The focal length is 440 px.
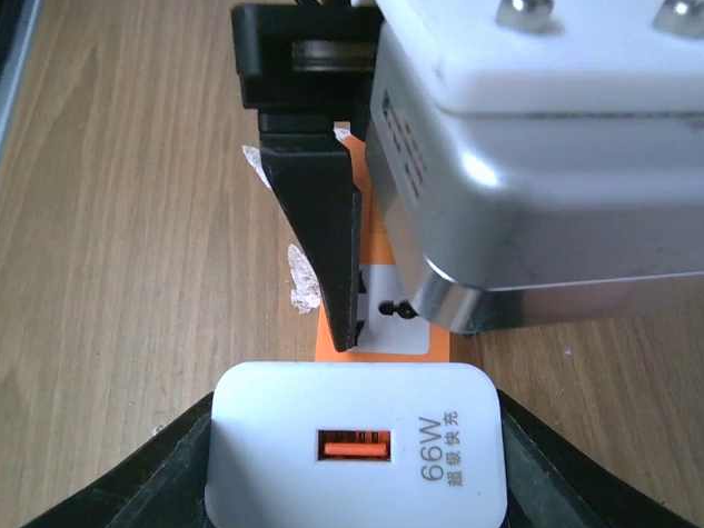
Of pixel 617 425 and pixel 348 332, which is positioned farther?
pixel 617 425

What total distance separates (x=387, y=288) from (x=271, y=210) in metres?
0.082

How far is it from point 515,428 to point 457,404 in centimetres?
1.1

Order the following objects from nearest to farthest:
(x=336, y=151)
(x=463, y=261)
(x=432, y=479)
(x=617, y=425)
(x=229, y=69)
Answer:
1. (x=463, y=261)
2. (x=432, y=479)
3. (x=336, y=151)
4. (x=617, y=425)
5. (x=229, y=69)

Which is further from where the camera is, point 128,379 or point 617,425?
point 128,379

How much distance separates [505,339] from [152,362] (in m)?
0.155

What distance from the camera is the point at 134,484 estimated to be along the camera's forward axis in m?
0.062

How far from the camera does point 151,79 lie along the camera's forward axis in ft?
0.830

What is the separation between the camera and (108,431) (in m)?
0.184

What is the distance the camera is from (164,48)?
0.261 meters

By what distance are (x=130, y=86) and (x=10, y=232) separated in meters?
0.104

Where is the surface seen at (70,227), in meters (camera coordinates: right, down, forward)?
(-0.144, -0.019, 0.221)

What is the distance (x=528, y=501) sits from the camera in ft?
0.227

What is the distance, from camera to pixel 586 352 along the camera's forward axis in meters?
0.181

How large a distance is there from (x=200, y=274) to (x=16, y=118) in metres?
0.158

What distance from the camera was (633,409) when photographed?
0.563 feet

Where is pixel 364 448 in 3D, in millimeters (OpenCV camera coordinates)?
(2, 32, 74)

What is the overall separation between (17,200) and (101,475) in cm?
15.1

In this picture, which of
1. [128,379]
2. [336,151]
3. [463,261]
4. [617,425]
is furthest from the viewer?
[128,379]

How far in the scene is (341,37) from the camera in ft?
0.260

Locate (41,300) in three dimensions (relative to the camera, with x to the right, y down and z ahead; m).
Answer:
(-0.150, 0.018, 0.208)

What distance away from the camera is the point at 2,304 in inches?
8.22

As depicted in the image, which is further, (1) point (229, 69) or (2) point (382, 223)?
(1) point (229, 69)
